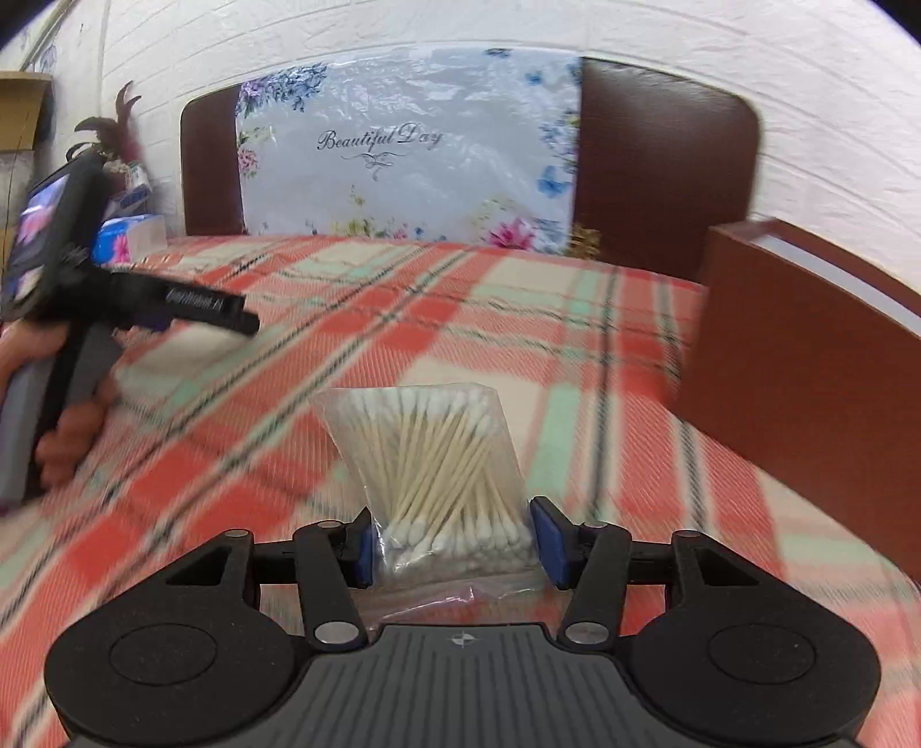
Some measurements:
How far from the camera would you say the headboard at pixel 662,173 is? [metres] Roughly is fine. 0.37 metres.
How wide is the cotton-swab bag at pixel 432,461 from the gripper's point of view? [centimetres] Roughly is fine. 5 centimetres.
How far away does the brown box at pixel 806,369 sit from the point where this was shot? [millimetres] 143 millimetres.
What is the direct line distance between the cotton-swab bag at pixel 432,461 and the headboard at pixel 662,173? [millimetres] 417 millimetres.
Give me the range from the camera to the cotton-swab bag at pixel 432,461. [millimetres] 133 millimetres.
